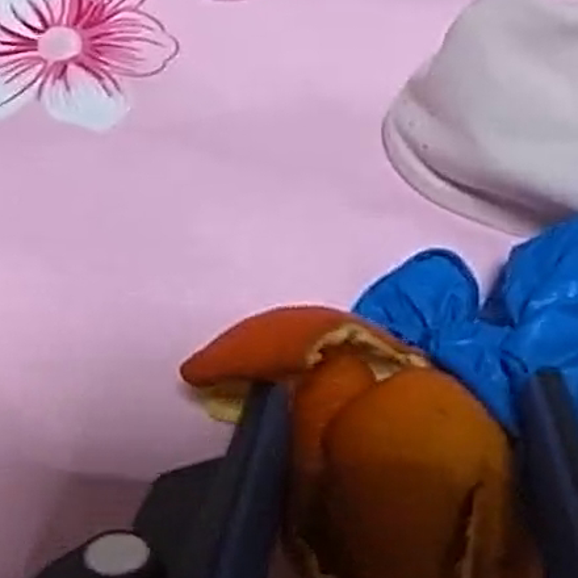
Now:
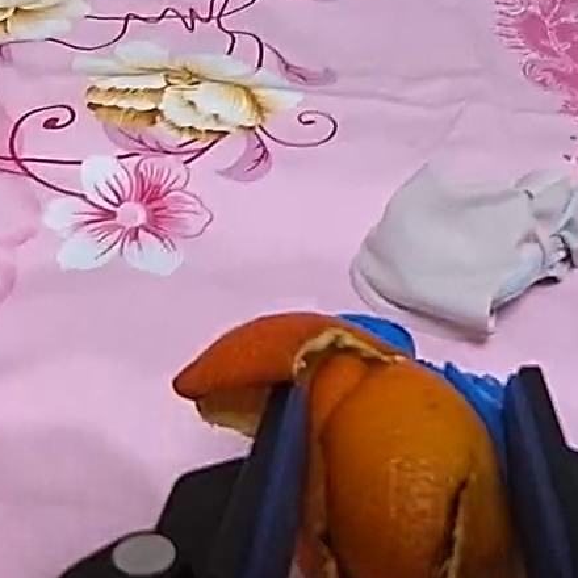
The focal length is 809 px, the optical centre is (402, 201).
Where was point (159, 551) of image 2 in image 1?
on the gripper
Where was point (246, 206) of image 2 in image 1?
[228, 33]
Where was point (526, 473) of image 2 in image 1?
on the gripper
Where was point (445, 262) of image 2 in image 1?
[544, 118]
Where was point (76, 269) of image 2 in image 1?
out of view
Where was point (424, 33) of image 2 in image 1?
out of view
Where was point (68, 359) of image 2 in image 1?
out of view
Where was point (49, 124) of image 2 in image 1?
out of view
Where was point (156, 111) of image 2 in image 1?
out of view
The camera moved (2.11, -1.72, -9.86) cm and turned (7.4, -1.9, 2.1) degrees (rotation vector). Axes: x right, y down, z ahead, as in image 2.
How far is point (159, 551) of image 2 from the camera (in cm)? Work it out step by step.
In image 1: it moves with the camera, so can't triangulate
Depth by eye ≈ 7.3 cm
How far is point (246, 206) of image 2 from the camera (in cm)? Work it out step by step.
In image 1: (228, 33)
Lens distortion: too large to triangulate
Depth by eye ≈ 31.0 cm
